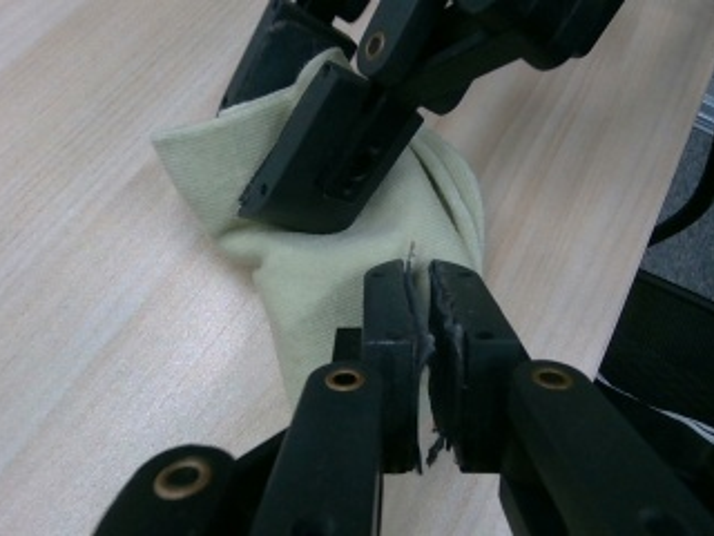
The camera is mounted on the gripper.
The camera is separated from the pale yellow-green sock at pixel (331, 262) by 10.1 cm.
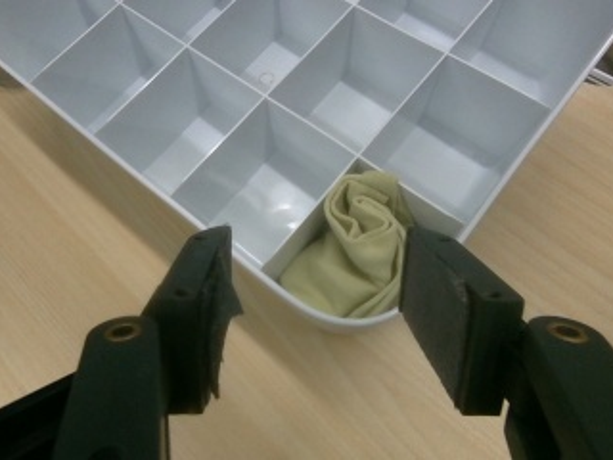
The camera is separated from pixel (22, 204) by 27.1 cm.
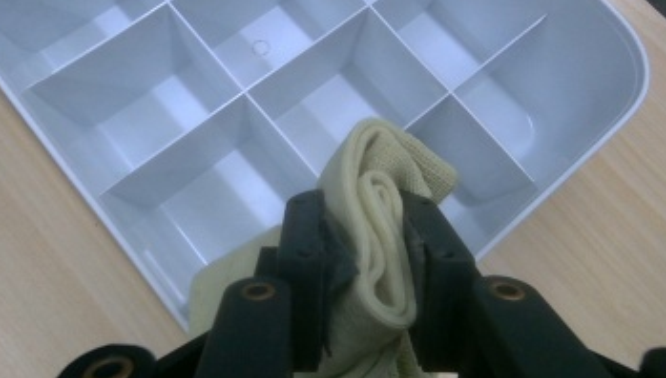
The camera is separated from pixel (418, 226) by 8.8 cm.
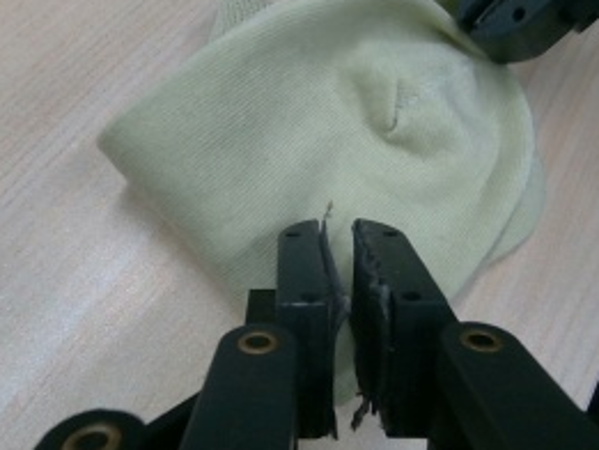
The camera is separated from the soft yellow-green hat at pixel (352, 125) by 11.5 cm.
